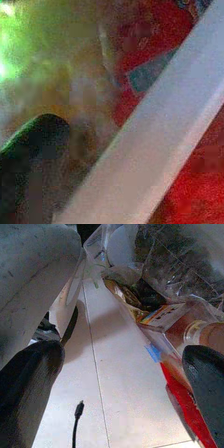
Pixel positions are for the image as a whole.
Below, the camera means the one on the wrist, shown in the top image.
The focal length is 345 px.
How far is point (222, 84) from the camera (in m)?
0.127
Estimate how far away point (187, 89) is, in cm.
12.9
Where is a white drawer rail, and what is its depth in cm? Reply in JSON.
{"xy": [193, 93], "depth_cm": 12.7}
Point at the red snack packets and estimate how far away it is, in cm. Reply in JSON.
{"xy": [218, 212], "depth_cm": 21.6}
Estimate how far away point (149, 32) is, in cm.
21.6
